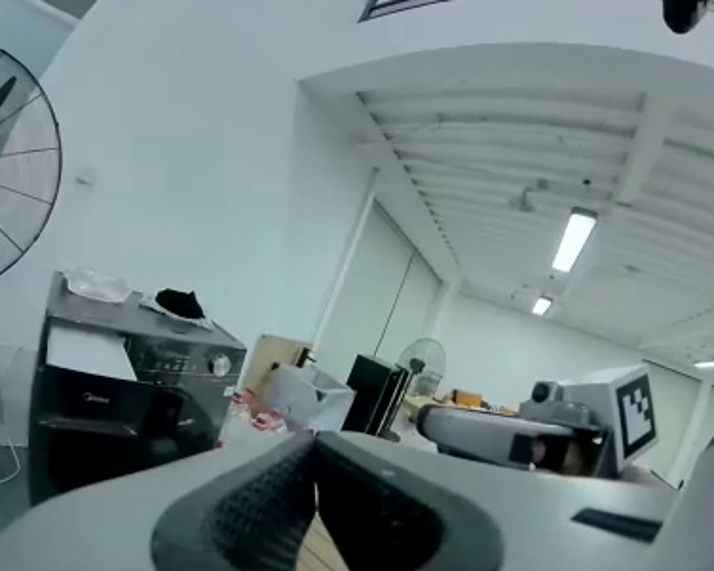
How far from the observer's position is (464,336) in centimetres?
559.6

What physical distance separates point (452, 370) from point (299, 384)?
170.85 inches

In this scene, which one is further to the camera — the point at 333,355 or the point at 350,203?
the point at 333,355

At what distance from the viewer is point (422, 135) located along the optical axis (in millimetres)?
2301

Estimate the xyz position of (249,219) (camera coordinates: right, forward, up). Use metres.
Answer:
(-0.658, 1.665, 0.418)

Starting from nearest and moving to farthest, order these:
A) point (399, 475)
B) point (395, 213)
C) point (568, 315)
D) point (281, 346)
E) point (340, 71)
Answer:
point (399, 475) → point (340, 71) → point (281, 346) → point (395, 213) → point (568, 315)

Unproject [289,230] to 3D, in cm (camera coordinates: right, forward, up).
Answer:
(-47.3, 196.9, 39.5)

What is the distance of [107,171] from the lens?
3.085ft

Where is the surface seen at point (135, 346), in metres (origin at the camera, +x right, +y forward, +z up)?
(-0.553, 0.584, -0.156)

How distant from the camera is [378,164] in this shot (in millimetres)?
2671

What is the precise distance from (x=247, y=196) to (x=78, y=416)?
4.922 ft

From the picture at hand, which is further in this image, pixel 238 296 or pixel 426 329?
pixel 426 329

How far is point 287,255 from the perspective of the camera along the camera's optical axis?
79.38 inches

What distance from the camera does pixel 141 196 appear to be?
43.41 inches

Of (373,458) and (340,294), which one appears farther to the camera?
(340,294)

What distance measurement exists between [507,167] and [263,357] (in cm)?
253.2

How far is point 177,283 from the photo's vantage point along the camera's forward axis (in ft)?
4.466

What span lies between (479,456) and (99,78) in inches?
65.87

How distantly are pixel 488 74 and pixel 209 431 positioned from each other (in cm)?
206.6

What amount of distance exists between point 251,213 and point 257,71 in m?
0.887

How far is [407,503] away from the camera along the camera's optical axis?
66 millimetres

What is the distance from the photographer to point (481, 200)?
9.569 feet

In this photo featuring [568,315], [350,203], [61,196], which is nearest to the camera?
[61,196]
